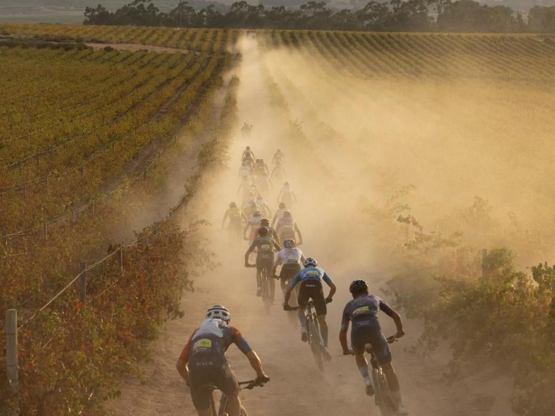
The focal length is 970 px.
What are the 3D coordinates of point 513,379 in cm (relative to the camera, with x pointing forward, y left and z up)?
(1351, -333, -242)

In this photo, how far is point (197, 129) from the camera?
58.6 metres

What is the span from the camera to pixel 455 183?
115ft

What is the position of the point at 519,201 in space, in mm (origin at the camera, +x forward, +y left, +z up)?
(30531, -7685, 196)

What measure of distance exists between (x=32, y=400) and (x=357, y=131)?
1896 inches

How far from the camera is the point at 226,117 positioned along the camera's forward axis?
6508 cm

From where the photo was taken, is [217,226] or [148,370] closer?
[148,370]

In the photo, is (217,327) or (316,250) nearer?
(217,327)

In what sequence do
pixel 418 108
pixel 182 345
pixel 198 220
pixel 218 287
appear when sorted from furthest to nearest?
pixel 418 108 → pixel 198 220 → pixel 218 287 → pixel 182 345

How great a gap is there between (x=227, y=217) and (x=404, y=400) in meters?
14.7

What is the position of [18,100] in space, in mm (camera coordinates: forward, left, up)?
(67931, 17662, 7355)

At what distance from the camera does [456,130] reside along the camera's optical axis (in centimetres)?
5594

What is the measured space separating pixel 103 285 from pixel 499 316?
7138mm

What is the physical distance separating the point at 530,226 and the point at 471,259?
5071 mm

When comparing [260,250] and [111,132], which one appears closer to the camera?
[260,250]

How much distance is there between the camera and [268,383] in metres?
15.0

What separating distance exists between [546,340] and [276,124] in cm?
4919

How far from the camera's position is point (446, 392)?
46.6ft

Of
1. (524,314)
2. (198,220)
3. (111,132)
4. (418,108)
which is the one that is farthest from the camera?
(418,108)

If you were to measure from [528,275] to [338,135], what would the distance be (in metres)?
32.4

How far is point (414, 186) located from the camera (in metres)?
32.0

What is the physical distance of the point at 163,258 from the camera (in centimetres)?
2020

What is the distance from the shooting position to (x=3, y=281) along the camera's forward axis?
17626mm
